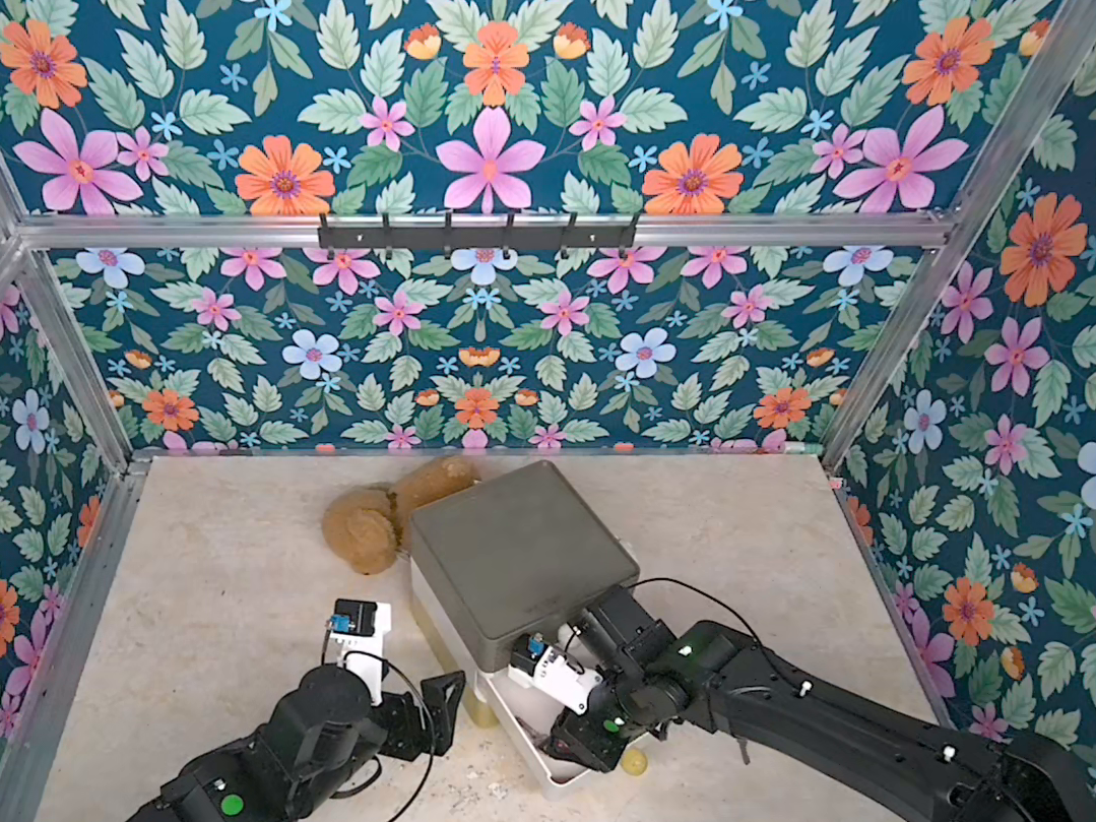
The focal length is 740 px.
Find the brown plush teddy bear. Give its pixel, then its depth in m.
(370, 526), 0.993 m
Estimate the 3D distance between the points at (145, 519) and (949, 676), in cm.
117.4
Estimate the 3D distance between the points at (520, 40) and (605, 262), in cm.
30.4
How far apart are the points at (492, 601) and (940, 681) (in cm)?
67.3
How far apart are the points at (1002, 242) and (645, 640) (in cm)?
70.7
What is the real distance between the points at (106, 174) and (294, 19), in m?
0.301
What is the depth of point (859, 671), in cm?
98.9
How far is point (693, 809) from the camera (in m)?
0.872
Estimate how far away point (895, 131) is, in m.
0.875
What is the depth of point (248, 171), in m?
0.908
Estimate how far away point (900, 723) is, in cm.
50.1
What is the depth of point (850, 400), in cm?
116.8
